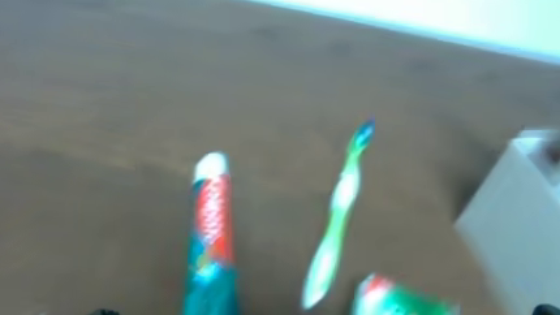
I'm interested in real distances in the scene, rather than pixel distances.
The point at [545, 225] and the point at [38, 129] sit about 36.2 cm from each other.
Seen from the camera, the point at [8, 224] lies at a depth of 27.2 cm.
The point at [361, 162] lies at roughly 36.6 cm from the camera.
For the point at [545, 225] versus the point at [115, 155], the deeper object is the point at [115, 155].
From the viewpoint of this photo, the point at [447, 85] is 49.3 cm away.
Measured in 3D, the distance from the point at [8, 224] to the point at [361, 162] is 25.9 cm.
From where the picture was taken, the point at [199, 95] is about 40.1 cm away.
